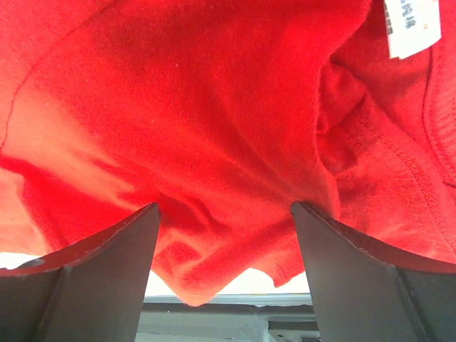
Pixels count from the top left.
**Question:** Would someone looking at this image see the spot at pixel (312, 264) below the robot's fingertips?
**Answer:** yes

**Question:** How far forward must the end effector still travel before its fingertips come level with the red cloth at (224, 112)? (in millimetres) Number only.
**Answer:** 7

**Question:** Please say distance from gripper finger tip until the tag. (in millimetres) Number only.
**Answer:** 108

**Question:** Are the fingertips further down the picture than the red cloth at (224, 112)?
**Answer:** yes

